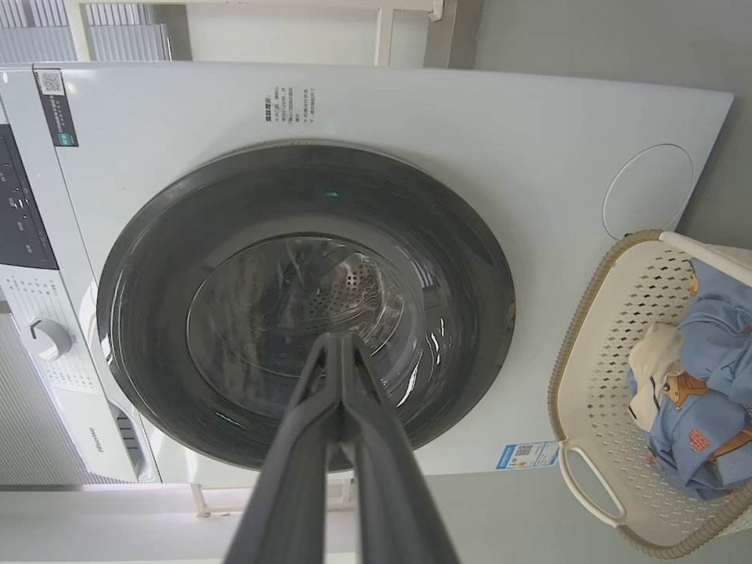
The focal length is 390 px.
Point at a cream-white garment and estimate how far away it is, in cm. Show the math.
Pixel: (654, 363)
Opposite edges: (655, 323), (657, 414)
Apparent span = √((657 - 655)² + (414 - 323)²) = 91 px
True span ≈ 9.5 cm
Depth = focal length · true span / apparent span = 390 · 9.5 / 91 = 40.7 cm
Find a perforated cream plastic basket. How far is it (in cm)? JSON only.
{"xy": [637, 296], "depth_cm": 41.1}
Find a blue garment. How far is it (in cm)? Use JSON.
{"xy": [745, 357], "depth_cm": 28.7}
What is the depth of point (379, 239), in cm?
39.6
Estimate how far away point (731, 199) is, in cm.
38.1
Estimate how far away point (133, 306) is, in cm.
39.7
